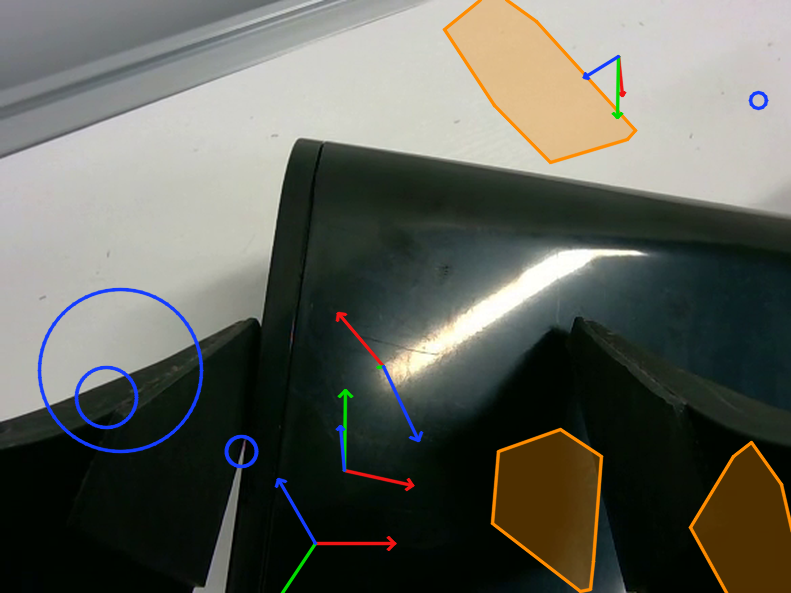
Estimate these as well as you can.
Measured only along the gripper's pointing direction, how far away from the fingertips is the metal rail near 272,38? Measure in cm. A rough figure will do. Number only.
25
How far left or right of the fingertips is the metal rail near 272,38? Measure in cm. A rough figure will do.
10 left
